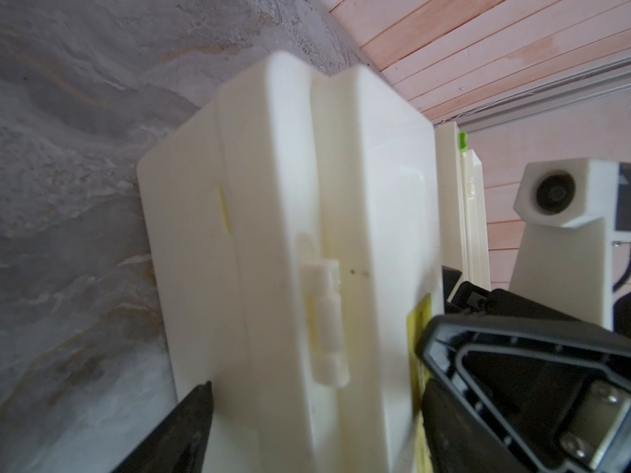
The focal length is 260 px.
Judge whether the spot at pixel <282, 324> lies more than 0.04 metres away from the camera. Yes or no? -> Yes
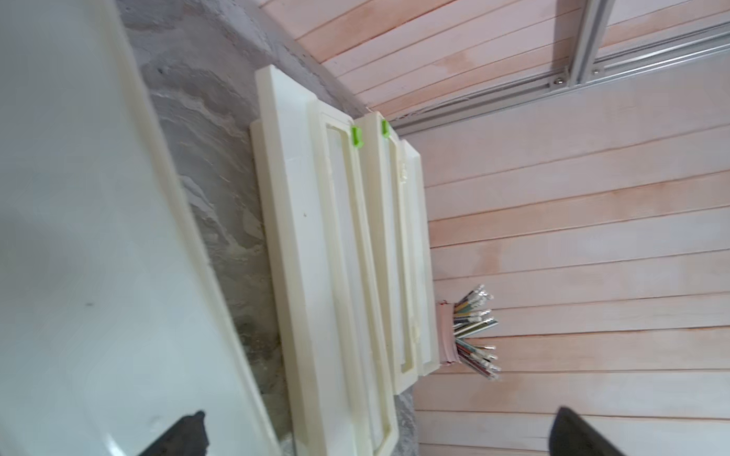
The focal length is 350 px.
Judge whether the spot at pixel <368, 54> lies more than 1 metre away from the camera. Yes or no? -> No
